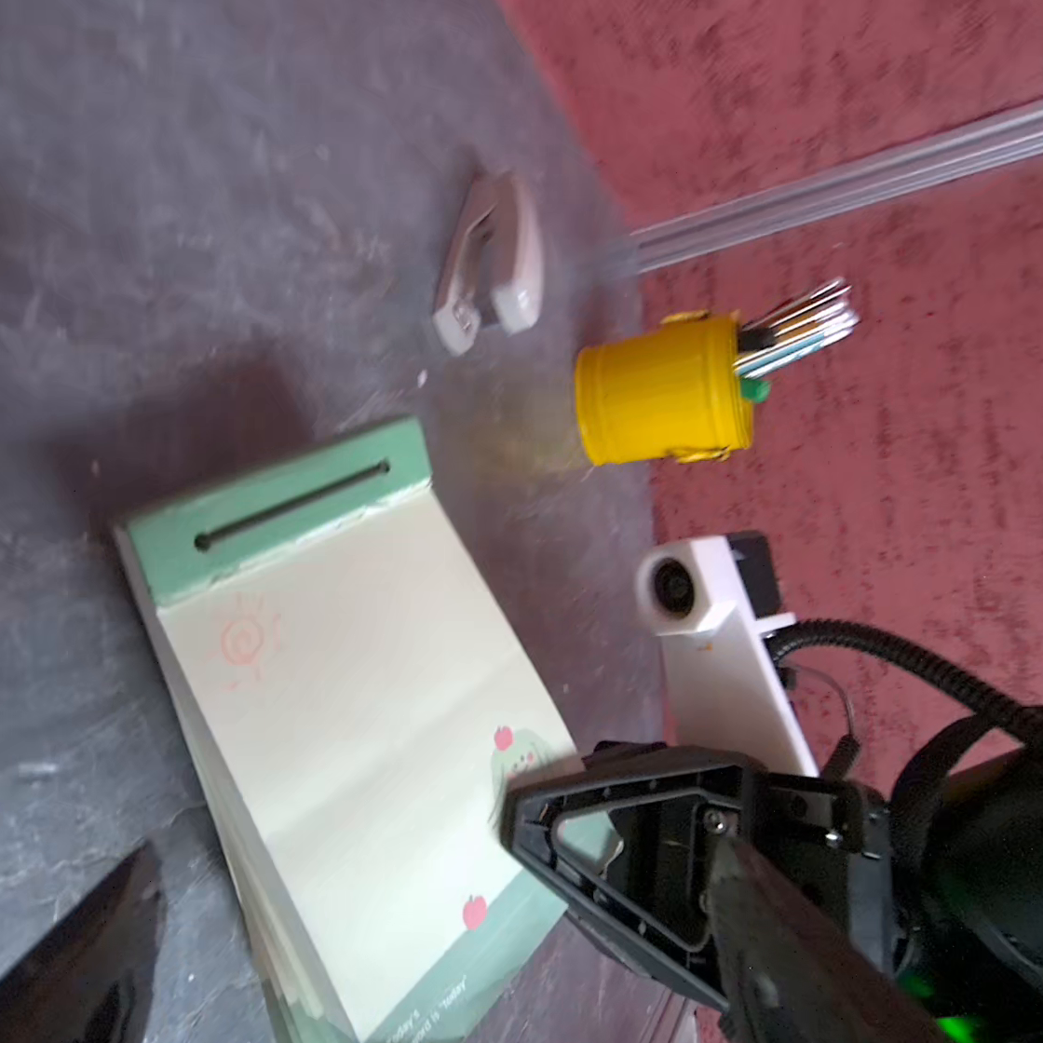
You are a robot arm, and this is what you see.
The width of the green strip at x=217, y=530 is 20 mm.
In camera coordinates, the green strip at x=217, y=530 has a depth of 154 mm.
At its longest, the green strip at x=217, y=530 measures roughly 88 mm.
